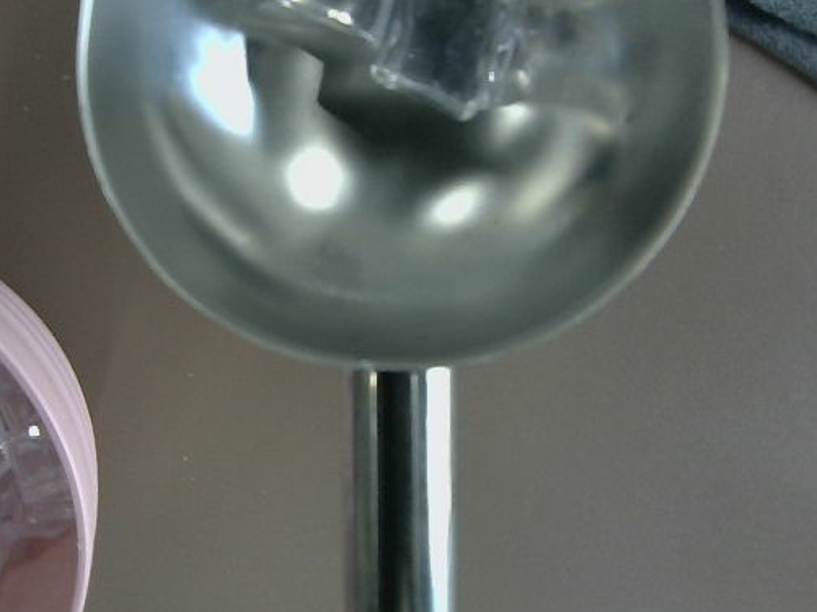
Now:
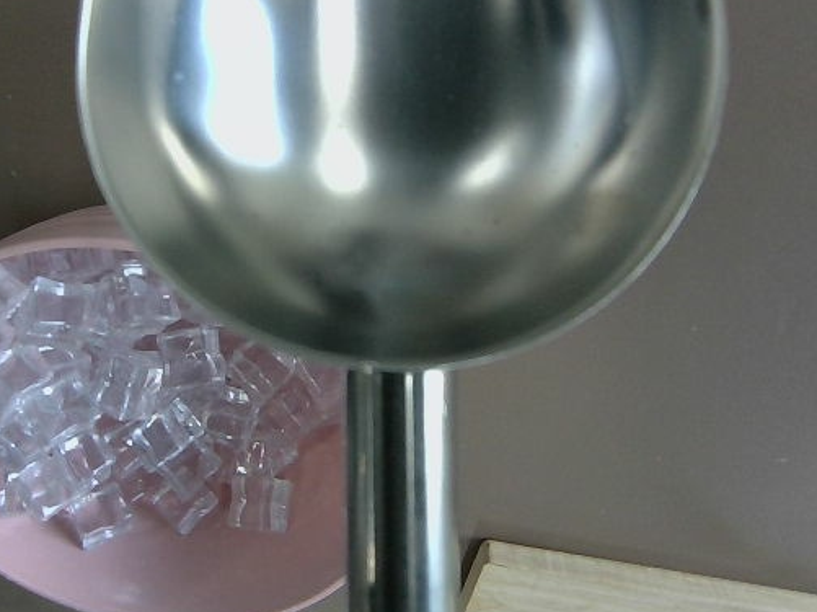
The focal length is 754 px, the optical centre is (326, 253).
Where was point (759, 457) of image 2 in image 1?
out of view
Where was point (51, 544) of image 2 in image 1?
out of view
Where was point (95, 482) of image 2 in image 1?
out of view
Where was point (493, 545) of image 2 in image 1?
out of view
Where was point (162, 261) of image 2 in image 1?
moved
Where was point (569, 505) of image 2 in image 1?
out of view
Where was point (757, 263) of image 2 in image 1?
[513, 433]
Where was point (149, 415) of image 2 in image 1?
out of view
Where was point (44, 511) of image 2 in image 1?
out of view
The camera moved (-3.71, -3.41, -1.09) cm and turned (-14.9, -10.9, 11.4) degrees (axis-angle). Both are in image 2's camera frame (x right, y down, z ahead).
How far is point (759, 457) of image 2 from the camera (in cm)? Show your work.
Match in image 1: out of view, so can't triangulate
Depth by eye: about 38.1 cm
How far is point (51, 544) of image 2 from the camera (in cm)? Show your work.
Match in image 1: out of view, so can't triangulate
Depth by eye: about 34.3 cm
